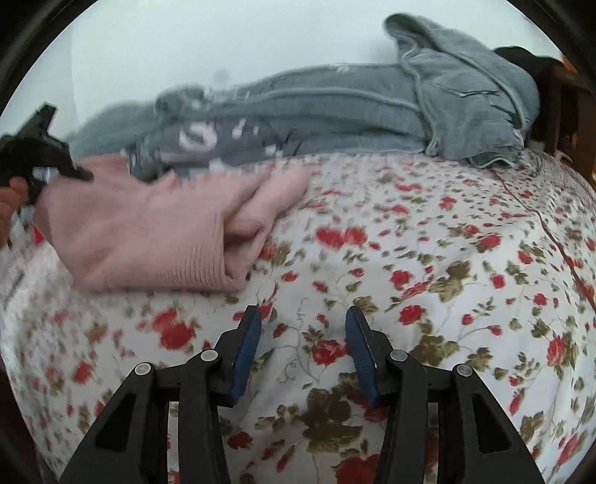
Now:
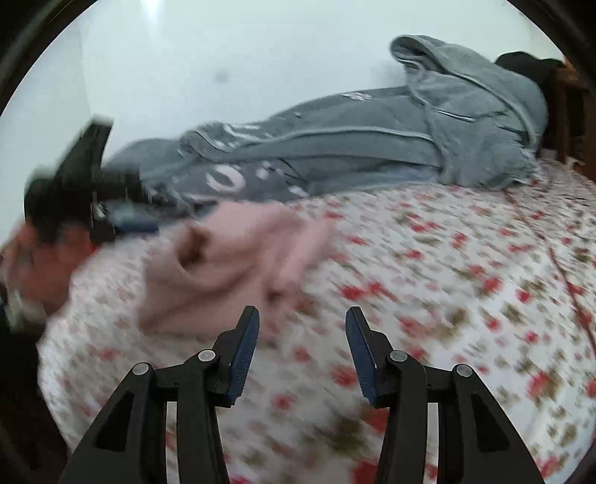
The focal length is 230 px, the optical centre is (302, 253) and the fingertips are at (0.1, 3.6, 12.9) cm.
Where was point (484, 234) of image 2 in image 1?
[474, 200]
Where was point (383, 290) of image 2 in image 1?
[366, 240]
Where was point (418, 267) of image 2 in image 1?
[405, 221]
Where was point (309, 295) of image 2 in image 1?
[279, 241]
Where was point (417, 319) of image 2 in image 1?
[408, 271]
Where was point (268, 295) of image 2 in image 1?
[230, 240]
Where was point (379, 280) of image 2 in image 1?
[361, 229]
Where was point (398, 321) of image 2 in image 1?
[385, 272]
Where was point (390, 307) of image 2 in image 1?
[375, 257]
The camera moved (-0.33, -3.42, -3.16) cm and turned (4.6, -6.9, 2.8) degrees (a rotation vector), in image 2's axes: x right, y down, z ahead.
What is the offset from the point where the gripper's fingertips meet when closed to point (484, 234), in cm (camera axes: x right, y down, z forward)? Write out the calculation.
In image 1: (474, 200)
Lens distortion: too large to triangulate
Estimated depth ≈ 23.2 cm
Right of the camera ≈ 23.8 cm
Down from the camera ≈ -2.5 cm
Offset = (right, down, depth) − fingertips = (23.8, -2.5, 23.2) − (0.1, 3.6, 12.9) = (23.7, -6.1, 10.3) cm
Would the fingertips close on that exact spot? no
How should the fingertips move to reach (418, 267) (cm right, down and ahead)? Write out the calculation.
In image 1: (405, 221)
Lens distortion: too large to triangulate
Estimated depth ≈ 22.1 cm
Right of the camera ≈ 12.2 cm
Down from the camera ≈ 1.4 cm
Offset = (right, down, depth) − fingertips = (12.2, 1.4, 22.1) − (0.1, 3.6, 12.9) = (12.1, -2.2, 9.2) cm
Would the fingertips close on that exact spot? no
